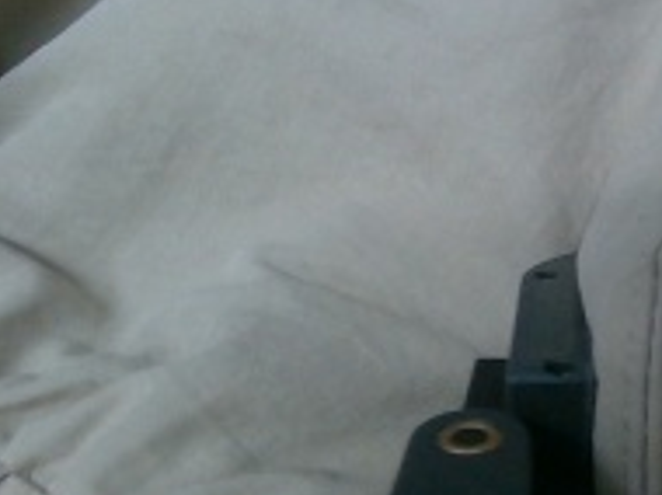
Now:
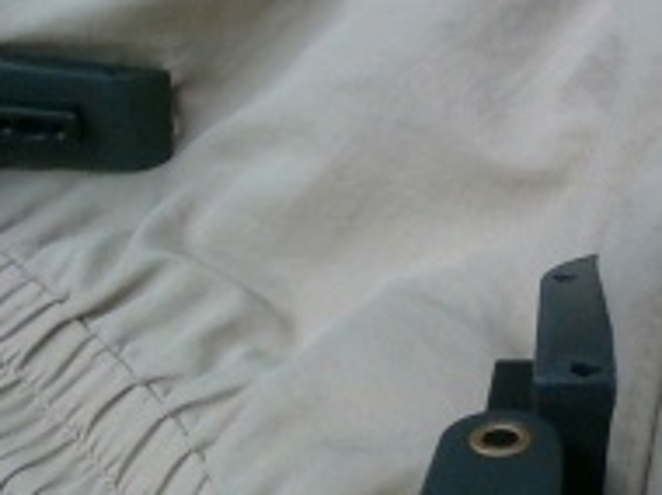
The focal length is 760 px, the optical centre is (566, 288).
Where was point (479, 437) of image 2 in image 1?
on the gripper
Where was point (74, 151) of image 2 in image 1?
out of view
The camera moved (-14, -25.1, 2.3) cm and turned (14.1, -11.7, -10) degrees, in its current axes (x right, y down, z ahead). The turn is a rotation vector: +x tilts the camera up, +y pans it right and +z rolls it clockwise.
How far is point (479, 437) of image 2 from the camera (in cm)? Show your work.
Same point in image 1: it moves with the camera, so can't triangulate
Depth by eye ~ 7.2 cm
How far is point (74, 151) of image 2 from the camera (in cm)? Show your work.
Same point in image 1: out of view, so can't triangulate
Depth by eye ~ 17.3 cm
